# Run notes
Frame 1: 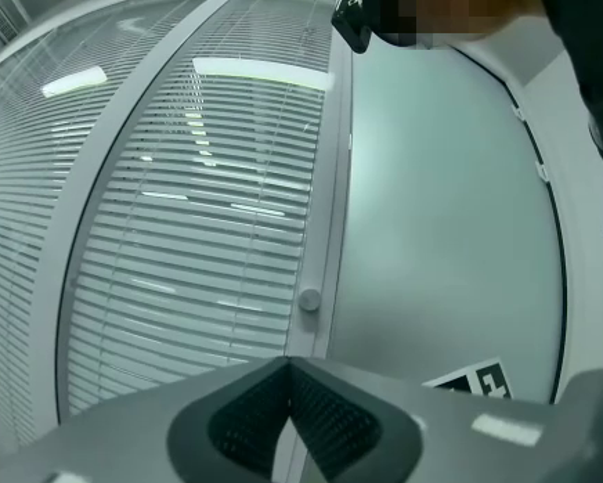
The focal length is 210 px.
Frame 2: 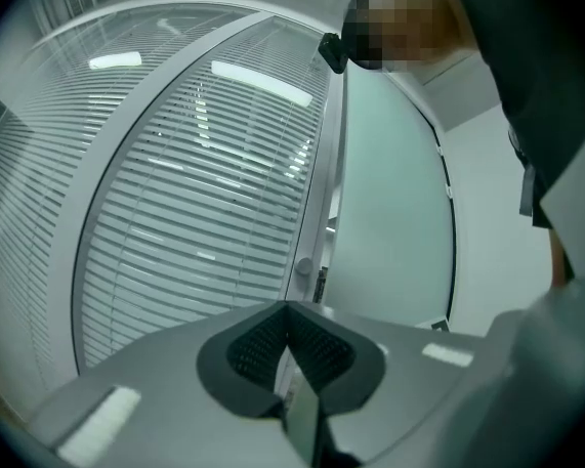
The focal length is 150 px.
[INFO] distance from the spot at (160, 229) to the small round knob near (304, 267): 253 millimetres
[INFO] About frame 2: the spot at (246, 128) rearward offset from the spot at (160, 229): 67 millimetres
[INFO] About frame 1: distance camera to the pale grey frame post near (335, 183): 331 millimetres
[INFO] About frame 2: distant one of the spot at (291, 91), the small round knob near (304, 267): the spot at (291, 91)
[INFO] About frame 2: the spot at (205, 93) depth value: 241 millimetres
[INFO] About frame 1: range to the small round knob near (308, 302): 279 millimetres
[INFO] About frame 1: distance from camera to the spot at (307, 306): 276 millimetres
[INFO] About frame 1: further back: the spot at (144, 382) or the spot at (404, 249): the spot at (404, 249)
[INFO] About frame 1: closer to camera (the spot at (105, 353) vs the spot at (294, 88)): the spot at (105, 353)
